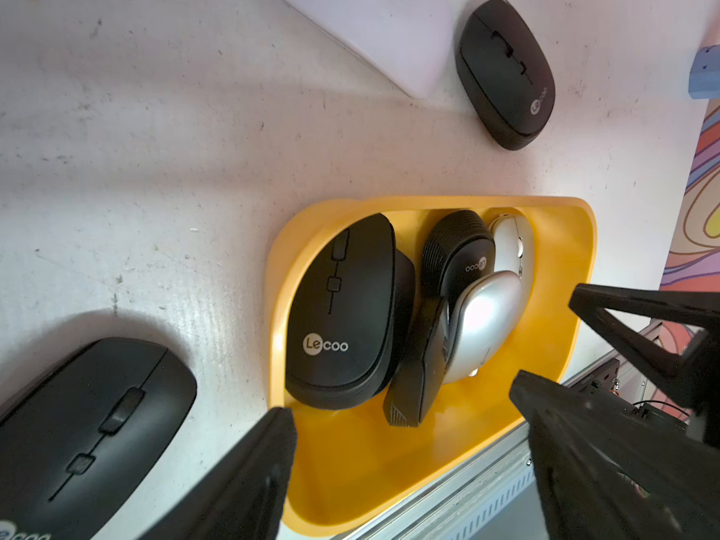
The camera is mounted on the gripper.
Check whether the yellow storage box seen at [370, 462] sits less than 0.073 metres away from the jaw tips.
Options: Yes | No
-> No
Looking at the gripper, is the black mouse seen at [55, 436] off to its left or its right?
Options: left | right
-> left
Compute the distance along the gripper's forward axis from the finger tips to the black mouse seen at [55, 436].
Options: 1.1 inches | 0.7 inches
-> 0.7 inches
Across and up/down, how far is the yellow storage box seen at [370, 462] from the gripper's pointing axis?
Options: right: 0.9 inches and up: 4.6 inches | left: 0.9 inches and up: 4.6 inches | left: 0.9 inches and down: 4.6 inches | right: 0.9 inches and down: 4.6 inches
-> left: 0.9 inches and down: 4.6 inches
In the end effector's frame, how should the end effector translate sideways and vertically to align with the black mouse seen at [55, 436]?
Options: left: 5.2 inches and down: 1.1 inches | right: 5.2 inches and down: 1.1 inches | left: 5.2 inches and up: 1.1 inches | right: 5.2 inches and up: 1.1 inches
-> left: 5.2 inches and down: 1.1 inches
